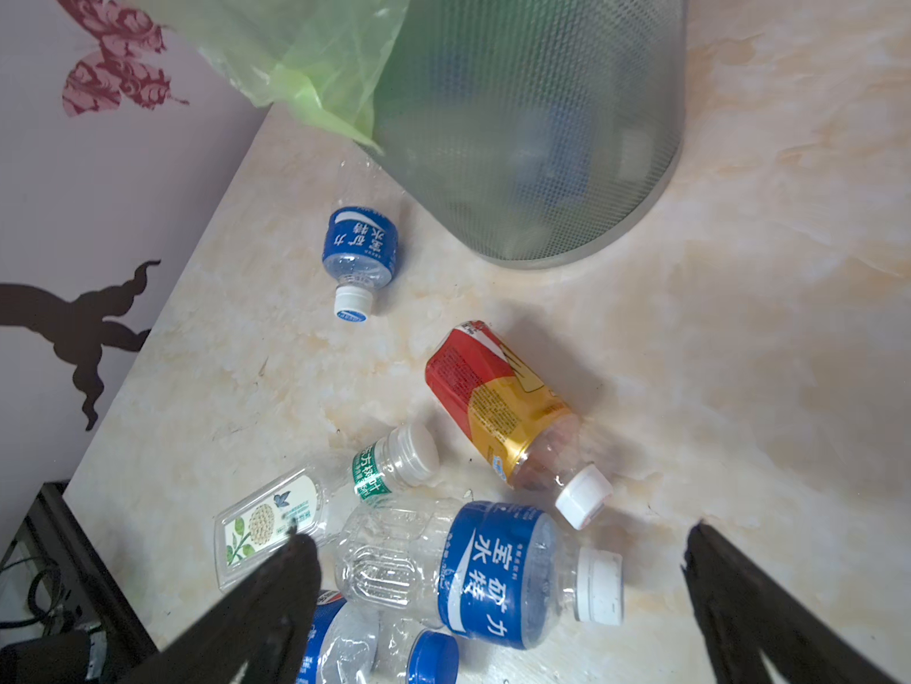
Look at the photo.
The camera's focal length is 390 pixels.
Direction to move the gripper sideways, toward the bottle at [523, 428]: right.
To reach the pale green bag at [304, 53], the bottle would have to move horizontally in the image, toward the left.
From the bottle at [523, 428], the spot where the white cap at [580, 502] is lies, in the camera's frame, 3 cm to the right, 3 cm down and 1 cm back.
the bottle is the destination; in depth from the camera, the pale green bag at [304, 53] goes farther
